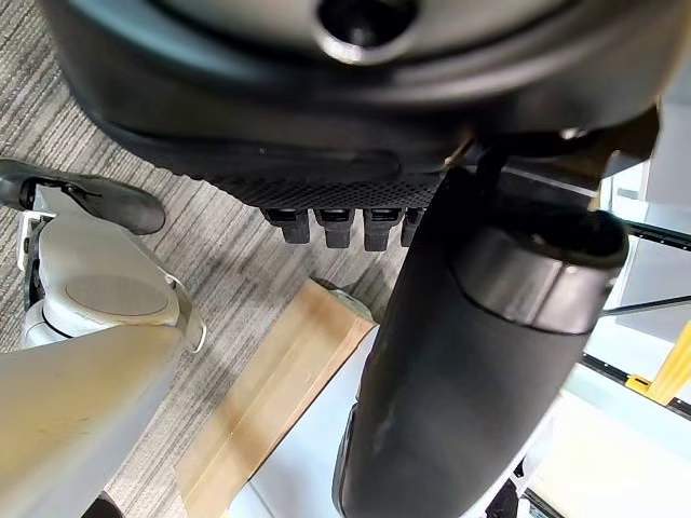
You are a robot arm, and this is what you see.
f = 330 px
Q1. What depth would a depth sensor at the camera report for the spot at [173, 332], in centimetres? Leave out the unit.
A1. 23.3

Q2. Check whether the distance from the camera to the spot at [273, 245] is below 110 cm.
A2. Yes.

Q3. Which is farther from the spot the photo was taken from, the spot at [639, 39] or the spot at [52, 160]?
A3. spot at [52, 160]

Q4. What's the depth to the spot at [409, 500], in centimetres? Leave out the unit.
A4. 7.7

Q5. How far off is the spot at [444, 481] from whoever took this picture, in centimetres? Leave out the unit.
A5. 7.3

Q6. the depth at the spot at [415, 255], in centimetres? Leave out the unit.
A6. 6.4

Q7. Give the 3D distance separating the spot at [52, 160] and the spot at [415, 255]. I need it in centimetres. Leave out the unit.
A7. 57.8

